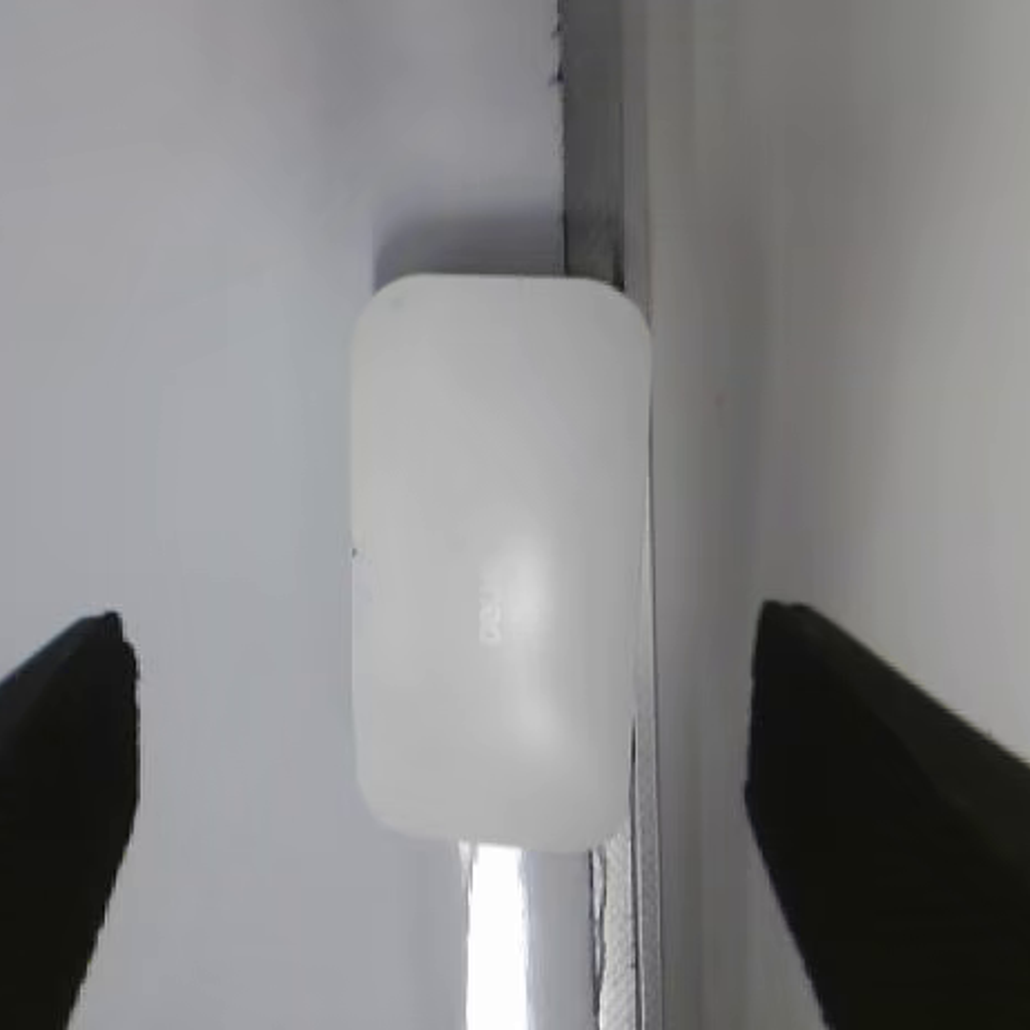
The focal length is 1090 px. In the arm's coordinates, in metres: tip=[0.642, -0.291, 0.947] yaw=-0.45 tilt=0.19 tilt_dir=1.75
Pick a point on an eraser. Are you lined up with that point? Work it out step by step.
Eraser: pixel (500, 565)
Spot straight below the gripper: (491, 423)
Gap right in the image ~ 0.003 m
Gap up in the image ~ -0.031 m
Image right, in the arm's axes = (cos(yaw), sin(yaw)) = (cos(-0.45), sin(-0.45)) = (0.900, -0.435)
Image up, in the arm's axes = (-sin(yaw), cos(yaw)) = (0.435, 0.900)
Move = gap right * image right + gap up * image up = 0.003 * (0.900, -0.435) + (-0.031) * (0.435, 0.900) = (-0.011, -0.029) m
New position = tip + move = (0.642, -0.291) + (-0.011, -0.029) = (0.631, -0.320) m
Length of the move = sqrt((-0.011)**2 + (-0.029)**2) = 0.031 m
Lined up (within 0.02 m)? 0.031 >= 0.02, so no
